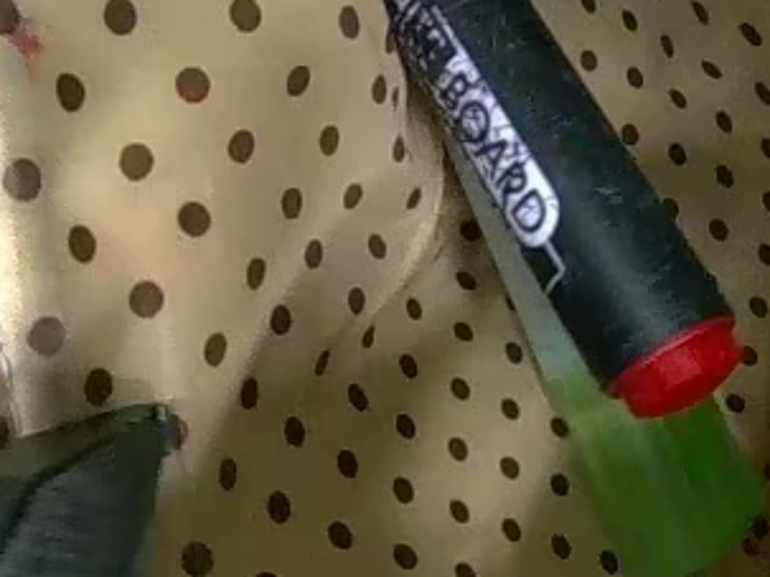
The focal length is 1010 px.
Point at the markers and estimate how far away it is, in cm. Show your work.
Location: (557, 250)
Edges: (454, 138), (570, 70)
Apparent size = sqrt((570 - 454)**2 + (138 - 70)**2) = 134 px
Actual size ~ 1.8 cm
Distance from the camera = focal length * actual size / apparent size = 1010 * 1.8 / 134 = 13.6 cm
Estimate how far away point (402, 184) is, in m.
0.144
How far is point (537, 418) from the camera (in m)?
0.156
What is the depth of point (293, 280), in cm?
12.3
